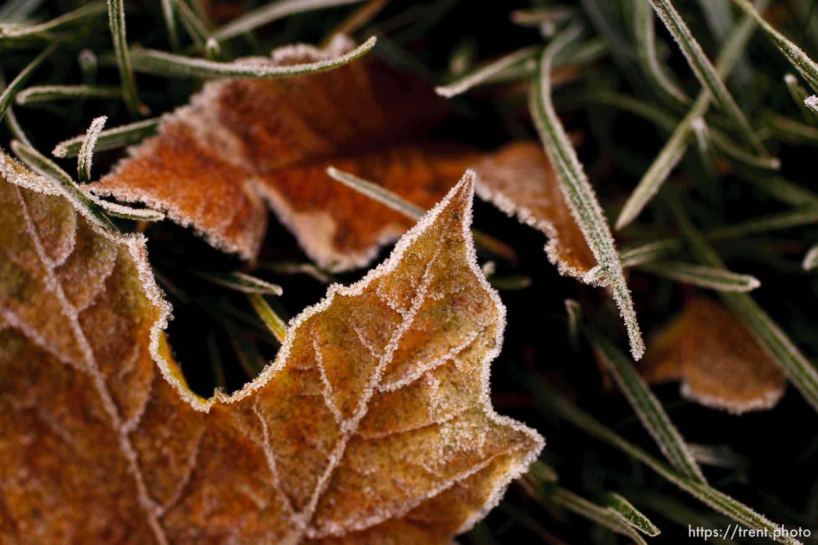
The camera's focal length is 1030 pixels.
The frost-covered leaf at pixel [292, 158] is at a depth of 16.4 centimeters.
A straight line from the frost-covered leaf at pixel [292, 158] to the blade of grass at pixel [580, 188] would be 4.6 centimeters long.
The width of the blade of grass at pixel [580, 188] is 0.4 centimeters.
